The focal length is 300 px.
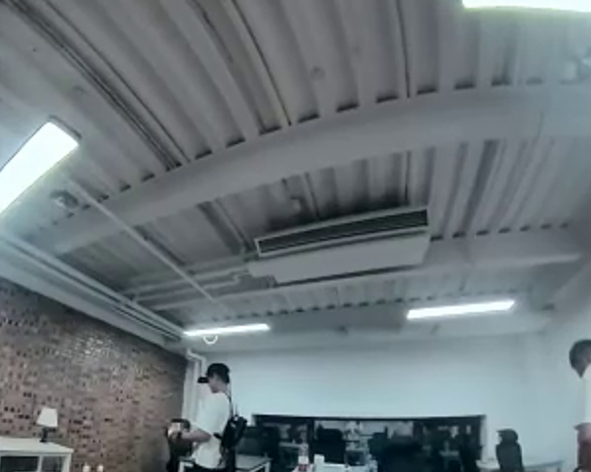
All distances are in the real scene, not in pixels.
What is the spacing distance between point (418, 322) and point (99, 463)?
181.69 inches

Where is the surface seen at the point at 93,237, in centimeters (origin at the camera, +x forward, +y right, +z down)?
(221.9, -169.7, -7.6)

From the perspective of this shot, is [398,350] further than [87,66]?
Yes

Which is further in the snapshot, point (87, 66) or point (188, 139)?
point (188, 139)

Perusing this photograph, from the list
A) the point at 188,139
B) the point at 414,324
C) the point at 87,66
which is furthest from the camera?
the point at 414,324

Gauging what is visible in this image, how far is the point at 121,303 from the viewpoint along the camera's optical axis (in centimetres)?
308.0

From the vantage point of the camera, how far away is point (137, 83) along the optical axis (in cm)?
161.2

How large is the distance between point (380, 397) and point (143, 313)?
361.8 centimetres

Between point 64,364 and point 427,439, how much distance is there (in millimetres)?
4937

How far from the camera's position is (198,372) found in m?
4.680

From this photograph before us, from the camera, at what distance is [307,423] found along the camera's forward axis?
4.120 metres

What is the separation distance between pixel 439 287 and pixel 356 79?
3.188m

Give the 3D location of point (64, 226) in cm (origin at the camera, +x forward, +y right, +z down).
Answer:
(227.7, -209.2, -22.9)

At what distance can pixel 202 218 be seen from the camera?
2659 millimetres

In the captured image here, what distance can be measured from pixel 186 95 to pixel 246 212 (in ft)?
3.856

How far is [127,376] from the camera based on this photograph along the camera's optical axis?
328.4 centimetres

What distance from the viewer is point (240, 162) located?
2.000 m

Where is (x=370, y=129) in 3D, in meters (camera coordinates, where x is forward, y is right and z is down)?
(1.884, 0.449, -0.617)

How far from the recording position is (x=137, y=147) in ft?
6.426

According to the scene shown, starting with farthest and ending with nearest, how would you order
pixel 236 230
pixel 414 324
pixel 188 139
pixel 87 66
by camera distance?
pixel 414 324
pixel 236 230
pixel 188 139
pixel 87 66

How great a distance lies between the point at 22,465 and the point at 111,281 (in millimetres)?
2489

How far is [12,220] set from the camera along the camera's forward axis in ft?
7.003
